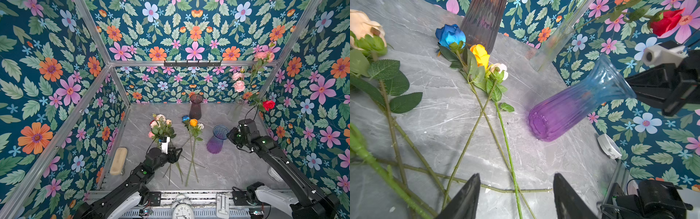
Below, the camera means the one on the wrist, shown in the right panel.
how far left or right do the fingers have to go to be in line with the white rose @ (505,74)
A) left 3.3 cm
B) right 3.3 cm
A)
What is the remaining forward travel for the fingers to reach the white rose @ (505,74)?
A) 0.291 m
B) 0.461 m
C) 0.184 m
A)
